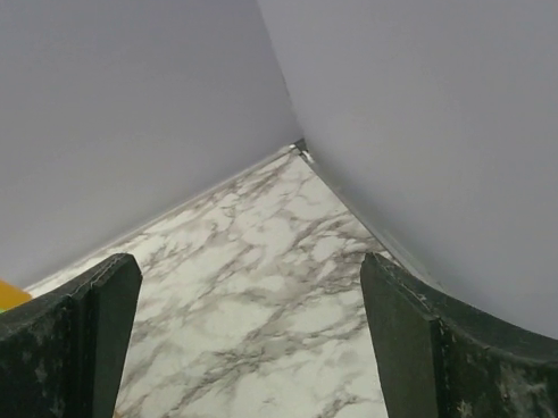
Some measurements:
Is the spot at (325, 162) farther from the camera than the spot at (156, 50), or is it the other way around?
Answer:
the spot at (325, 162)
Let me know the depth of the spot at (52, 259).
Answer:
around 86 cm
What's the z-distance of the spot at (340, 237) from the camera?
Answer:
around 71 cm
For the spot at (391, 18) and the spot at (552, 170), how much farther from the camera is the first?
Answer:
around 9 cm
